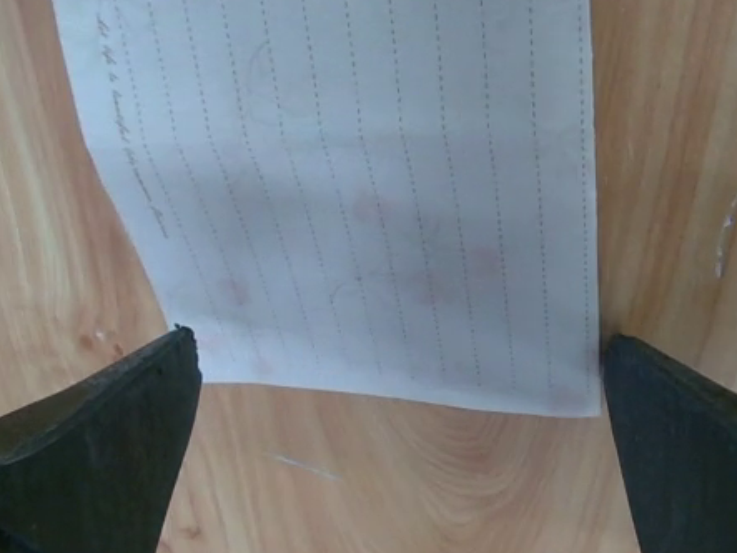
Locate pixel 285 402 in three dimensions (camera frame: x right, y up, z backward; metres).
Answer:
(-0.022, -0.034, -0.196)

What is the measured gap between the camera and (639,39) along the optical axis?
0.381 feet

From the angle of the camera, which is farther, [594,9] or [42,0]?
[42,0]

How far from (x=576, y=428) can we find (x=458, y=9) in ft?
0.32

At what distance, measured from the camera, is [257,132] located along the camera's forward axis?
0.507 feet

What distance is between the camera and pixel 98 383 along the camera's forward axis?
0.372 ft

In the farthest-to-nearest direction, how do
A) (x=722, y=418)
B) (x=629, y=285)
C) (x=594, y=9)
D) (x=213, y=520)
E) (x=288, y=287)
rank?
(x=213, y=520) → (x=288, y=287) → (x=629, y=285) → (x=594, y=9) → (x=722, y=418)

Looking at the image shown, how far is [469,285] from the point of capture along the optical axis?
6.07 inches

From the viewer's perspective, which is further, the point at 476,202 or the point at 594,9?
the point at 476,202

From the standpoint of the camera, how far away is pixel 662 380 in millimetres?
115

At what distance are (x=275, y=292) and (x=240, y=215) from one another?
21 mm

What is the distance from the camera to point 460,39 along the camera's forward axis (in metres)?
0.13

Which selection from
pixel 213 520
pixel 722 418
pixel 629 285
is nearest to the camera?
pixel 722 418

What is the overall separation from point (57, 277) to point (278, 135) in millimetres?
91

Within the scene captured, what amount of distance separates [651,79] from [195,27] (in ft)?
0.29

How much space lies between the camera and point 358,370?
0.589 feet

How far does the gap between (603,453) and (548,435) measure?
0.01 metres

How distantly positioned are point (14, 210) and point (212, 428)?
81 millimetres

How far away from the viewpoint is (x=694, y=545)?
102 millimetres

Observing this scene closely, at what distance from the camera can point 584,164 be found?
0.13 m

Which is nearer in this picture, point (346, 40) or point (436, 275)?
point (346, 40)

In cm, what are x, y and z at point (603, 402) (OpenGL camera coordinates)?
(5.2, -2.8, -15.7)

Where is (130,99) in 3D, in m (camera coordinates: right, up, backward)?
(-0.053, 0.040, -0.162)
